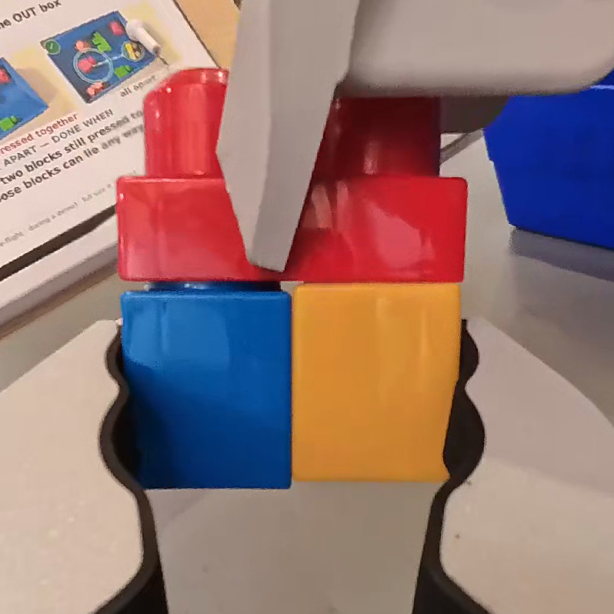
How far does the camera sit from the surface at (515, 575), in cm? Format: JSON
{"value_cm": 6.9}
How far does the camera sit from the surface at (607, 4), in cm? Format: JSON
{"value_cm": 9.7}
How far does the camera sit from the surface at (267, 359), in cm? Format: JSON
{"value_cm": 11.3}
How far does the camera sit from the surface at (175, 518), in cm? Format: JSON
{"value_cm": 31.4}
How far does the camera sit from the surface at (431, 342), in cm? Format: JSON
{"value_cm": 11.4}
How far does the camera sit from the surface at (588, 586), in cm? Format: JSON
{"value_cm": 6.7}
